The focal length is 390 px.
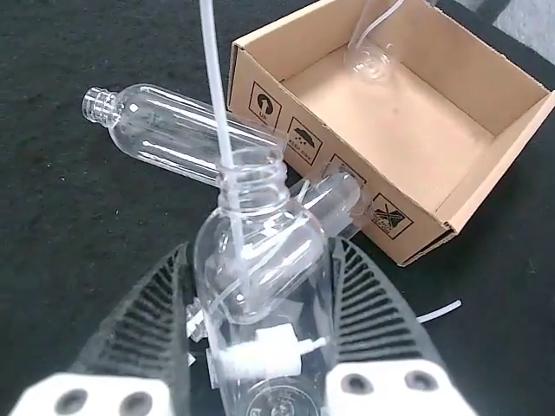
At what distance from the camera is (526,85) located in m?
0.28

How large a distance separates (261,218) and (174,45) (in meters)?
0.22

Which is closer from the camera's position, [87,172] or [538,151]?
[87,172]

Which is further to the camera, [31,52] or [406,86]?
[406,86]

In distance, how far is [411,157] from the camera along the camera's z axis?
11.07 inches

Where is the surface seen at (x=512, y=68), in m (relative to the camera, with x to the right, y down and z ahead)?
(0.170, -0.095, 0.281)

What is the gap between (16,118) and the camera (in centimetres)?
22.8

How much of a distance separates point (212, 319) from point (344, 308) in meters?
0.04

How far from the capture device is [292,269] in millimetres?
114

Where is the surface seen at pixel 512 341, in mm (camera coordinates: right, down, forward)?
(134, 78, 222)

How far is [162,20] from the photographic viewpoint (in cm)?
29.4

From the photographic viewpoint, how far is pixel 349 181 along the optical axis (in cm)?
20.9

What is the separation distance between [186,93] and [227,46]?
5.9 cm

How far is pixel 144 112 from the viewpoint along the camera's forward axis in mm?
202

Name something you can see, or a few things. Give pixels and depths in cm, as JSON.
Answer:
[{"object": "box", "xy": [312, 139], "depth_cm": 22.0}]

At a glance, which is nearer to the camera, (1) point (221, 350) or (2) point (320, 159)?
(1) point (221, 350)

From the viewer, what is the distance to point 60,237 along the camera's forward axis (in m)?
0.20

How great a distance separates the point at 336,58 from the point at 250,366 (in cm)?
26.3
